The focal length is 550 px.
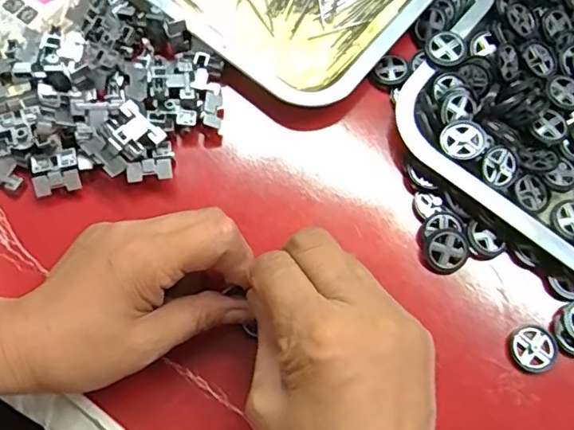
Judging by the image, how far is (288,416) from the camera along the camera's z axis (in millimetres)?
230

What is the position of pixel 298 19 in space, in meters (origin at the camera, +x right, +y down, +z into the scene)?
(0.008, -0.144, 0.407)

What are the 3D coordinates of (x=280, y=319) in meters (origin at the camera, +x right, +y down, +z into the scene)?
(-0.003, 0.044, 0.235)

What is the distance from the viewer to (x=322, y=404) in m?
0.22

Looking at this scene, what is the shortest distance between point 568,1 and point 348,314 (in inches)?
12.38

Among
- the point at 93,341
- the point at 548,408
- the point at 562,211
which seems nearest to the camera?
the point at 93,341

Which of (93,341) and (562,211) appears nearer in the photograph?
(93,341)

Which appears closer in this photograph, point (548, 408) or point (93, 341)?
point (93, 341)

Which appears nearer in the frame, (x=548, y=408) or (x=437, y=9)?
(x=548, y=408)

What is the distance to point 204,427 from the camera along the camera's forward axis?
32.0 centimetres

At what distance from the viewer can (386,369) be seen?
22.9 cm

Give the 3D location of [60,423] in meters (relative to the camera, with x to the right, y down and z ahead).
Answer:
(-0.128, 0.118, 0.313)

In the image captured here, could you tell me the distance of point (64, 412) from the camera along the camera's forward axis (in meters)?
0.32

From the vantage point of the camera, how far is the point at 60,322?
27.1 cm

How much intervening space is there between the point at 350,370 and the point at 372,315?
2.5 centimetres

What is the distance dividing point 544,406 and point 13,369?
29.1cm

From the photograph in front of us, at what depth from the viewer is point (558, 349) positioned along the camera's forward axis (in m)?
0.33

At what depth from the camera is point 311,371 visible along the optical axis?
0.724ft

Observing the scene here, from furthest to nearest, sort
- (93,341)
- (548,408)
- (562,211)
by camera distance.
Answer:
(562,211) > (548,408) > (93,341)

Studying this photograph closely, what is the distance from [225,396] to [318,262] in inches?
4.97

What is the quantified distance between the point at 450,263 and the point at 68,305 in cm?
22.2

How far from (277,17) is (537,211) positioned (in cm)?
22.8

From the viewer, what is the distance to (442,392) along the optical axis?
330 mm
